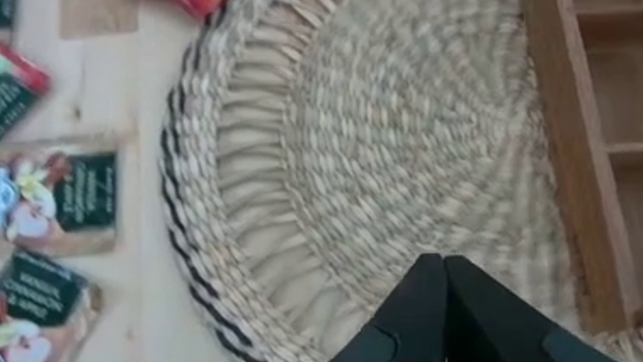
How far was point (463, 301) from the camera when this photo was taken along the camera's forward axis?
0.083 meters

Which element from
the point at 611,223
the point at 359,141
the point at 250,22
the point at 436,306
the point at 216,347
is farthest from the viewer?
the point at 250,22

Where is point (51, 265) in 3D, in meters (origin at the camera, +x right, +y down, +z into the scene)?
(-0.136, 0.043, 0.299)

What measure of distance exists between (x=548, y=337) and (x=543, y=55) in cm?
26.8

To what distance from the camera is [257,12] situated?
339 mm

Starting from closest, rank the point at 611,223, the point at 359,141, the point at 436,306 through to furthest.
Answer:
1. the point at 436,306
2. the point at 611,223
3. the point at 359,141

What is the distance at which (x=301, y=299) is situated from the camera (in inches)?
11.18

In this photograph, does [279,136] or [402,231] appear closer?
[402,231]

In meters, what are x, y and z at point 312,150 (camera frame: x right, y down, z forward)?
(-0.004, -0.017, 0.310)

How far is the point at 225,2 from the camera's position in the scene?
1.118 feet

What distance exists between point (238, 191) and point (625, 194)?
0.685 ft

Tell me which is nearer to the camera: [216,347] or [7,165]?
[216,347]

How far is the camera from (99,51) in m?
0.340

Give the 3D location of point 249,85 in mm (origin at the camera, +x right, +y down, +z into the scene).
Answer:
(-40, -55, 324)

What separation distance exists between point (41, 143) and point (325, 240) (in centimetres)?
16.5

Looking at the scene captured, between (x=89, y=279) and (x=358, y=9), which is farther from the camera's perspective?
(x=358, y=9)

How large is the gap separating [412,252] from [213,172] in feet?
0.378

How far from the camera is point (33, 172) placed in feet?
1.029

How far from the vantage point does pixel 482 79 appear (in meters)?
0.316

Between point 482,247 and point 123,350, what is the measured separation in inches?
7.43

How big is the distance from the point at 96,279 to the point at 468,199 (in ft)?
0.652

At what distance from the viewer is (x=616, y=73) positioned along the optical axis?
302mm

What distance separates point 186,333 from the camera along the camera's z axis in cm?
28.7
